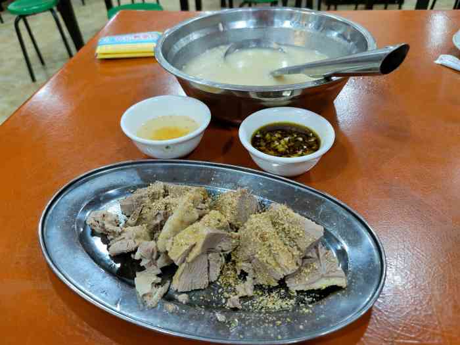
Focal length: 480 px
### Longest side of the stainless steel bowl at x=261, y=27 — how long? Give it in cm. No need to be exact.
29cm

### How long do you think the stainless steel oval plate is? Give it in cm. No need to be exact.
32cm

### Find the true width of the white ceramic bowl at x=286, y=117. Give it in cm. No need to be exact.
10cm

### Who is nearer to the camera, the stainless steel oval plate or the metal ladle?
The stainless steel oval plate

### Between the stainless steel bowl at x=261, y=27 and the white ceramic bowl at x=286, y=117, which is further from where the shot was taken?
The stainless steel bowl

